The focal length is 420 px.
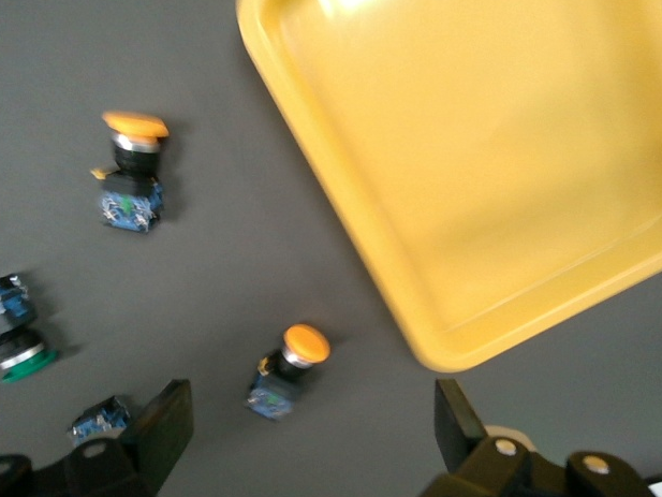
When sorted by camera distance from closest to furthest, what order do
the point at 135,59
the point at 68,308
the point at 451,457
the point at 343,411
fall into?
the point at 451,457 → the point at 135,59 → the point at 68,308 → the point at 343,411

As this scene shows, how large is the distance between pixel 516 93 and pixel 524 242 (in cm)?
12.0

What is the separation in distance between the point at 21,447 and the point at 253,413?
211 mm

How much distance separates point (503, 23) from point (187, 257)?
298 millimetres

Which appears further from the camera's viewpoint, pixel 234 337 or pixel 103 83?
pixel 234 337

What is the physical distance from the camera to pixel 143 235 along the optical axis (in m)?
0.328

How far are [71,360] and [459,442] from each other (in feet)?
1.162

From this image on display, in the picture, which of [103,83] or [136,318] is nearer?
[103,83]

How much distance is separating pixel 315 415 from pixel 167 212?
0.743 feet

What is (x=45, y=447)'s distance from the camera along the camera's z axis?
0.377m

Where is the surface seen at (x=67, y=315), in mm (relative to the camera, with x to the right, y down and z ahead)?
(-219, 55, 343)

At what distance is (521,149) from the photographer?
12.79 inches

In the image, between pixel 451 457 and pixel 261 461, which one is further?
pixel 261 461

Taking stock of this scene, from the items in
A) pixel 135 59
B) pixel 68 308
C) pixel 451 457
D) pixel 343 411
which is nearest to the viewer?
pixel 451 457

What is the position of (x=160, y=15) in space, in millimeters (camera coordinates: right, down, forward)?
(-118, -161, 284)

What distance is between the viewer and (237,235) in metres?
0.333

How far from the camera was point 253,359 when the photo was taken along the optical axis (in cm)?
36.7

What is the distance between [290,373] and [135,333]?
0.445 ft

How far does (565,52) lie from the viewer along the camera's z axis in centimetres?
30.6

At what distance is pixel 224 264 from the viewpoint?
33.9cm

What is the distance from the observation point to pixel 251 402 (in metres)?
0.355

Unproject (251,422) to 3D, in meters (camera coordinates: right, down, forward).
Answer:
(-0.074, 0.162, 0.386)

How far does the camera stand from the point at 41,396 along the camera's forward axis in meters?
0.362
